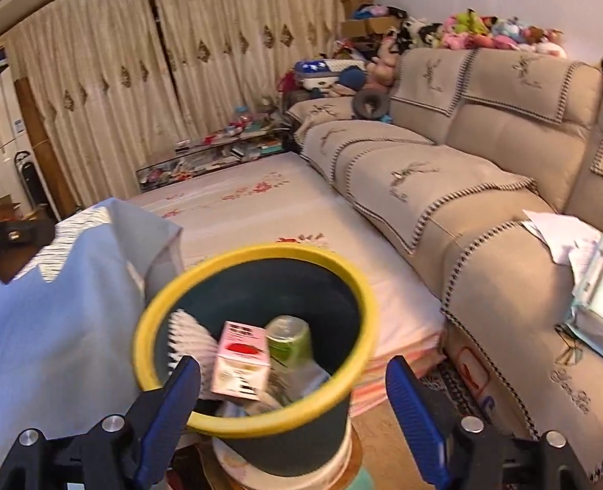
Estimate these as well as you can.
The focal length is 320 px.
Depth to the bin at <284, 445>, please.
Around 0.27 m.

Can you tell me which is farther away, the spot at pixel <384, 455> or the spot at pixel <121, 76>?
The spot at pixel <121, 76> is more distant.

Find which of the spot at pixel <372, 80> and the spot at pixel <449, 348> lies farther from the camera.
Probably the spot at pixel <372, 80>.

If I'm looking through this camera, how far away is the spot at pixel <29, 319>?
Roughly 0.25 m from the viewpoint.

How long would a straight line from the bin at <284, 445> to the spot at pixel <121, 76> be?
2.91 m

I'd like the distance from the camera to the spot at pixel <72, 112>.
It's about 2.04 m away.

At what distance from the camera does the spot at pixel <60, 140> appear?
Depth: 2.11 m.

